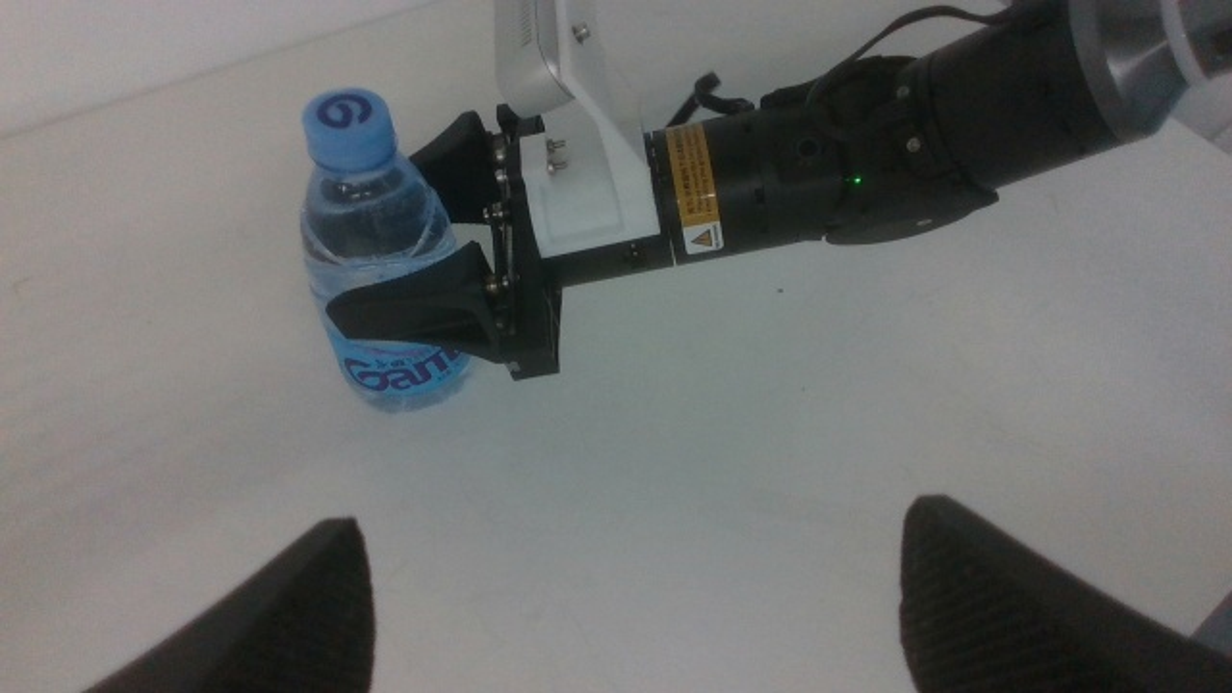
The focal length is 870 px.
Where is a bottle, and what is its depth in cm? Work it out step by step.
Pixel: (382, 268)
Edges: (305, 255), (454, 235)
Size in the image = sqrt((454 - 305)**2 + (255 - 235)**2) = 150 px
Actual size ~ 5.8 cm
Distance = focal length * actual size / size in the image = 870 * 5.8 / 150 = 33.6 cm
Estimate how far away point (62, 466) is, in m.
0.41
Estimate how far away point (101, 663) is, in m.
0.35
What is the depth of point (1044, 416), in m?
0.47
